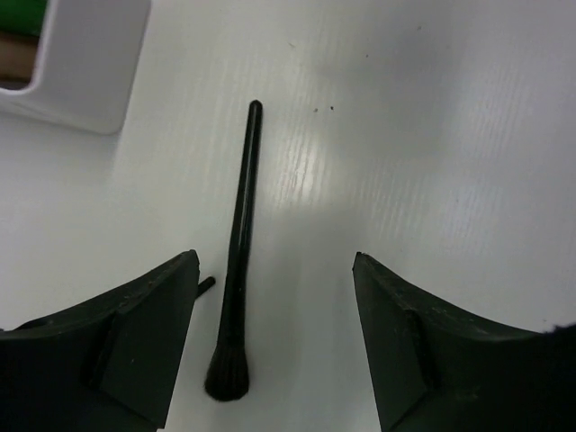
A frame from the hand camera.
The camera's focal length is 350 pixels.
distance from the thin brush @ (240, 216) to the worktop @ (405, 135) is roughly 10.6 centimeters
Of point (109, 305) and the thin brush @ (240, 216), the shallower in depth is point (109, 305).
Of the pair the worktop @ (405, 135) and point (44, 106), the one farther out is the worktop @ (405, 135).
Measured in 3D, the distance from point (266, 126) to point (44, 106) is 10.7 centimeters.
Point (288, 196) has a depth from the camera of 20.4 centimeters.
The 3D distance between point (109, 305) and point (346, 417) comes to 16.7 centimeters.
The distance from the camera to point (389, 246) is 20.3 centimeters.
